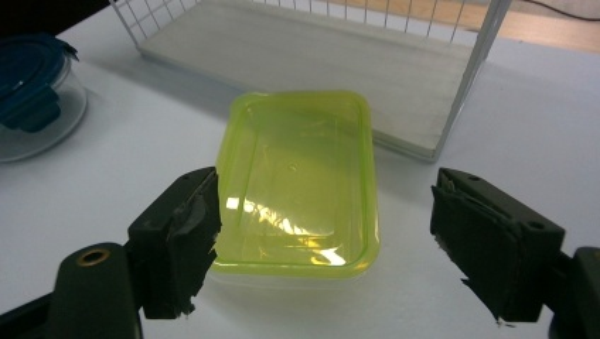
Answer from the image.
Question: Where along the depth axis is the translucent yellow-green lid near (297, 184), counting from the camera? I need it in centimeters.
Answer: Looking through the camera, the translucent yellow-green lid near (297, 184) is about 25.2 cm away.

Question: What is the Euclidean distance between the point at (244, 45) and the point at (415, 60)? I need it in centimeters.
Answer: The real-world distance between the point at (244, 45) and the point at (415, 60) is approximately 19.7 cm.

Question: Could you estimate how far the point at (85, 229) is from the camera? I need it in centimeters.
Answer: By my estimate, the point at (85, 229) is 26.3 cm from the camera.

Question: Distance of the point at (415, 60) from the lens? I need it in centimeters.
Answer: The camera depth at the point at (415, 60) is 31.5 cm.

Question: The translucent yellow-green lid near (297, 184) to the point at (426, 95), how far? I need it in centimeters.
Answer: The distance from the translucent yellow-green lid near (297, 184) to the point at (426, 95) is 14.7 cm.

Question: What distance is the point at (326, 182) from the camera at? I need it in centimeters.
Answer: The z-distance from the camera to the point at (326, 182) is 25.0 cm.

